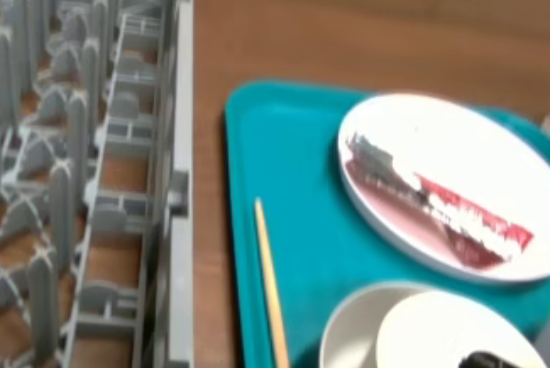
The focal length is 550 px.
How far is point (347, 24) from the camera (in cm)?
59.8
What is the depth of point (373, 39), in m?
0.58
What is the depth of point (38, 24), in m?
0.43
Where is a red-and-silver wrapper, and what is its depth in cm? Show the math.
Position in the image: (488, 241)
Endpoints: (349, 164), (514, 257)
Span in pixels = √((514 - 349)² + (257 - 164)²) = 189 px
Real span ≈ 12.0 cm
Depth = focal length · real span / span in pixels = 550 · 12.0 / 189 = 34.9 cm
